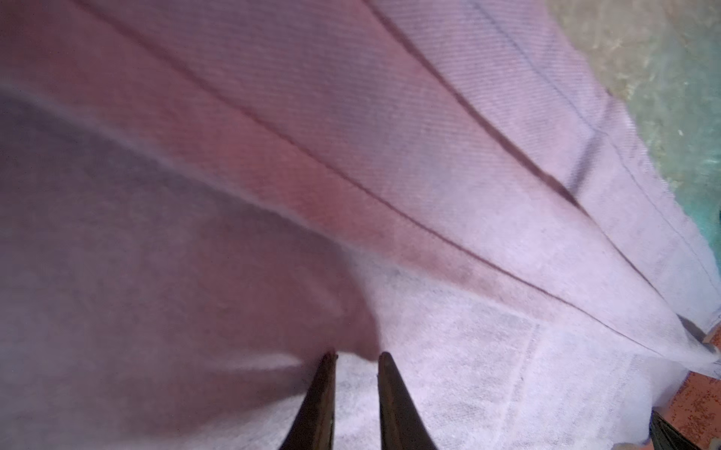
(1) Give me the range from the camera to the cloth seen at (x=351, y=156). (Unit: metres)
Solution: 0.076 m
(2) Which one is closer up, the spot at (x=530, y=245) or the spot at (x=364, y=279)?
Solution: The spot at (x=364, y=279)
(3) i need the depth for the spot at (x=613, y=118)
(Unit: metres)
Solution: 0.125 m
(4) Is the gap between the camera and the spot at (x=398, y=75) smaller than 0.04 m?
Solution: No
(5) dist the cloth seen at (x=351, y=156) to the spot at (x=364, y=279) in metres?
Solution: 0.041 m
